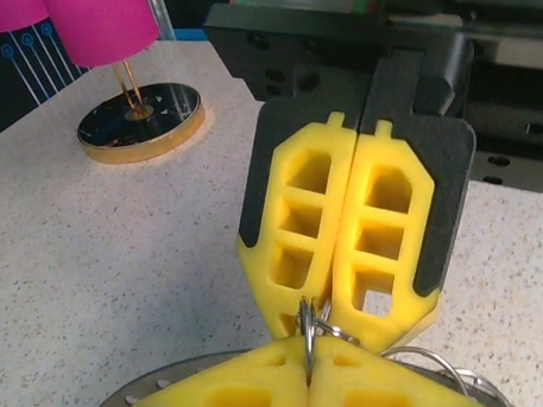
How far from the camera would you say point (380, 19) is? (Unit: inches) 4.4 in
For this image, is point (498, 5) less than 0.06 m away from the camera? no
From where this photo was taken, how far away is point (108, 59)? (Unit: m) 0.399 m
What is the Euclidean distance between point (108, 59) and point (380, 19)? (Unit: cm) 34.1 cm
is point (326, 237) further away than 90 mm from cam yes
